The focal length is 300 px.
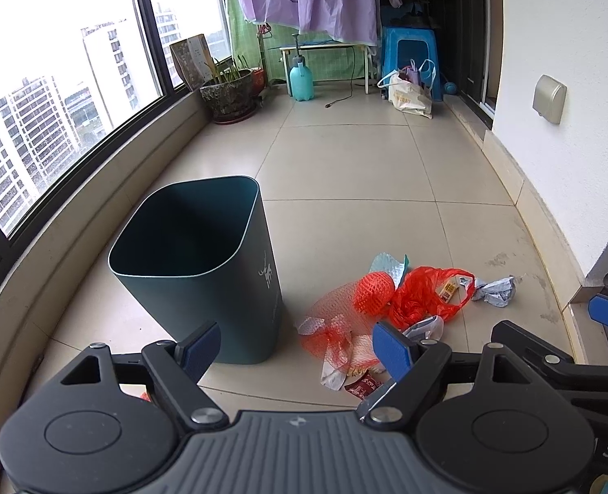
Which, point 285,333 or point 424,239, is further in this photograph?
point 424,239

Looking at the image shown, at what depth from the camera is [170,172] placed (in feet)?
4.14

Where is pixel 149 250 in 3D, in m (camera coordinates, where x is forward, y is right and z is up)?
(0.499, -0.273, -0.004)

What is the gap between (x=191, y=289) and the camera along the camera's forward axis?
1.273 feet

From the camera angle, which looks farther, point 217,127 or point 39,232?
point 217,127

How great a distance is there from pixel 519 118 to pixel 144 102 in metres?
1.69

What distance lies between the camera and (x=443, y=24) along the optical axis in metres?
1.53

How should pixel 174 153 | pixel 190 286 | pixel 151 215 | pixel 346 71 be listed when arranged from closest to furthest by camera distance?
pixel 190 286, pixel 151 215, pixel 174 153, pixel 346 71

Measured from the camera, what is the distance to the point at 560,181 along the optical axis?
0.71 m

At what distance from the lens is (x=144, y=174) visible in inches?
46.66

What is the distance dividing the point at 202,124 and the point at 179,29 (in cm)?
67.6

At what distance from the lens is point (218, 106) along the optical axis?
1.59m

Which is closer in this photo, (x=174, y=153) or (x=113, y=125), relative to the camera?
(x=113, y=125)

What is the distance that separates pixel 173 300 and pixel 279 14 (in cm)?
178.0

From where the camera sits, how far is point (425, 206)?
2.995ft

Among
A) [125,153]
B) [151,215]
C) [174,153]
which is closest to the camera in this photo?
[151,215]

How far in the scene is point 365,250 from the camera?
79.8 centimetres

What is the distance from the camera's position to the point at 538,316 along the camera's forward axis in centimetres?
60.5

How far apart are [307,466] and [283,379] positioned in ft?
1.85

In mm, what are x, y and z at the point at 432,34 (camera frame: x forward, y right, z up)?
(1470, 802, 1347)

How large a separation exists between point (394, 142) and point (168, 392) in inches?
53.35

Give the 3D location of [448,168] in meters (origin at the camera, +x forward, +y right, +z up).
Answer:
(1.092, 0.565, 0.316)

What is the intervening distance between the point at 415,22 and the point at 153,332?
2.17 metres
